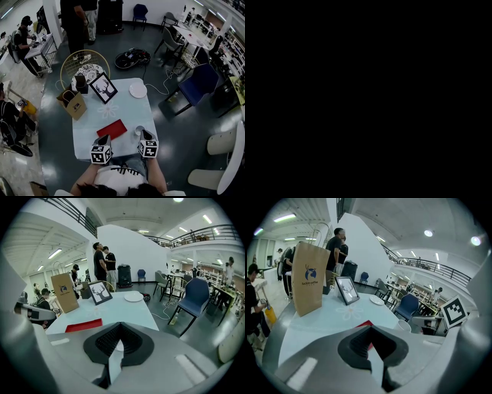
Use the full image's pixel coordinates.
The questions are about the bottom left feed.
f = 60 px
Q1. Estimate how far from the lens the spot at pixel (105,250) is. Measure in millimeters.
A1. 1642

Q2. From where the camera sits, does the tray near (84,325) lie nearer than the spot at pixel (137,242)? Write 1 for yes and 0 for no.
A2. 1

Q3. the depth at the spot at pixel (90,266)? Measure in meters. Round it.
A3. 2.23

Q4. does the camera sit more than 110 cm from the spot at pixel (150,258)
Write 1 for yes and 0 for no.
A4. 1

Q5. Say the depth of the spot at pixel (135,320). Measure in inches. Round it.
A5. 10

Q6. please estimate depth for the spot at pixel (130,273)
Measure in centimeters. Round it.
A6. 249

